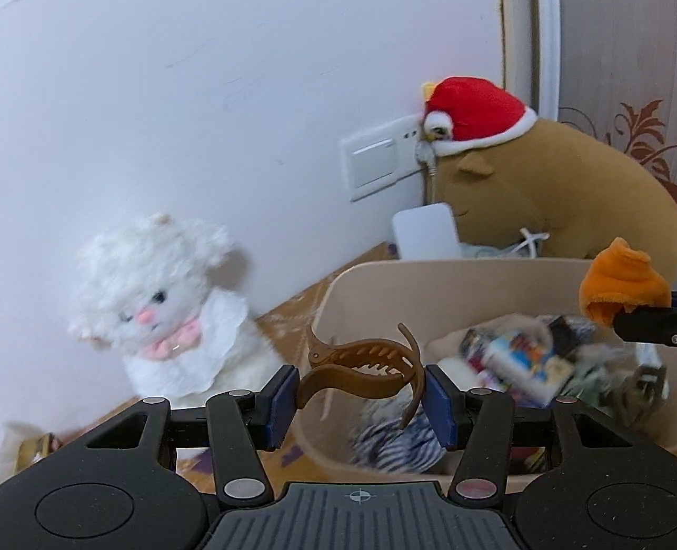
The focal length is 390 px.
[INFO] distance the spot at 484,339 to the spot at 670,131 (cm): 54.7
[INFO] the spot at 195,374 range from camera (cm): 31.6
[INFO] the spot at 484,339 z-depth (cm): 31.0
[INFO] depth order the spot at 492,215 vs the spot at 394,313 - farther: spot at 492,215
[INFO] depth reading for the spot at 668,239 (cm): 41.7
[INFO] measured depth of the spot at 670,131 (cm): 45.3
